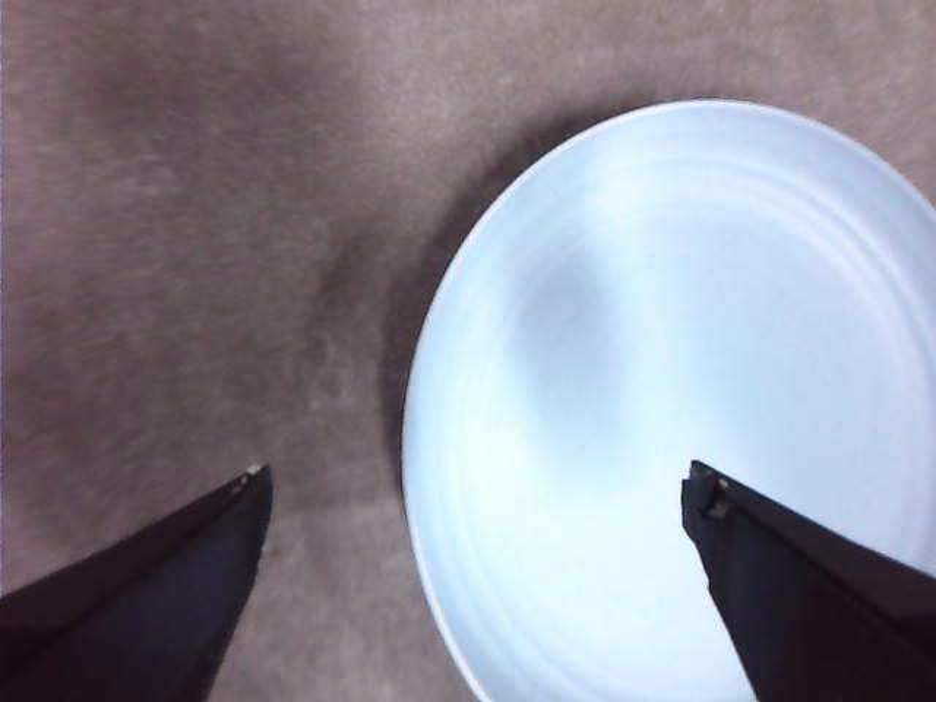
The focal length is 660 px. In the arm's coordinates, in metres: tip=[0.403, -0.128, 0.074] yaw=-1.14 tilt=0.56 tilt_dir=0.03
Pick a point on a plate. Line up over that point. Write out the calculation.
Plate: at (704, 281)
Going straight down, the gripper lands at: (430, 477)
Error right in the picture ~ 0.096 m
Error up in the picture ~ 0.065 m
Picture right, in the arm's axes = (cos(yaw), sin(yaw)) = (cos(-1.14), sin(-1.14)) = (0.418, -0.909)
Picture up, in the arm's axes = (-sin(yaw), cos(yaw)) = (0.909, 0.418)
Move = error right * picture right + error up * picture up = 0.096 * (0.418, -0.909) + 0.065 * (0.909, 0.418) = (0.099, -0.060) m
Goal = tip + move = (0.403, -0.128) + (0.099, -0.060) = (0.502, -0.188) m
Distance to move = sqrt(0.099**2 + (-0.060)**2) = 0.116 m
Lined up before moving (within 0.02 m)? 0.116 >= 0.02, so no
